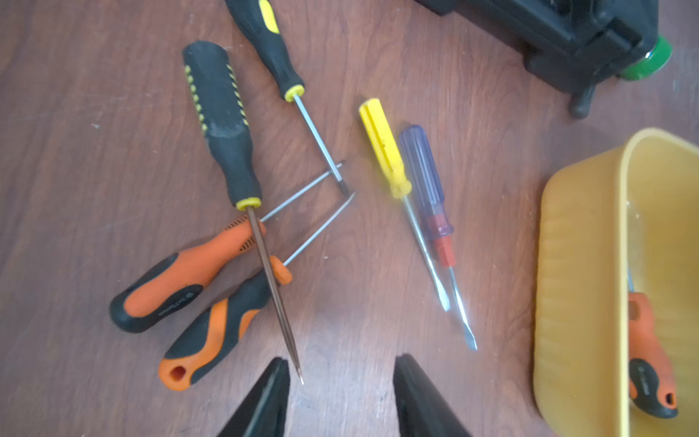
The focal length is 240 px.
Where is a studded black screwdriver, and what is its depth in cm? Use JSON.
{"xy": [221, 120], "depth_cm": 13.4}
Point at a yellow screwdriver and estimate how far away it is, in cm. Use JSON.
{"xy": [382, 147], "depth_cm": 17.4}
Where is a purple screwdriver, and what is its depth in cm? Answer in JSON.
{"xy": [423, 170], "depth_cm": 18.1}
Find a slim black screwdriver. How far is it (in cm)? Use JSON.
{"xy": [272, 53], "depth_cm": 15.6}
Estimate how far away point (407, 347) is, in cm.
18.2
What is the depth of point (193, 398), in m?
0.142
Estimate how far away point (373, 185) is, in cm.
18.6
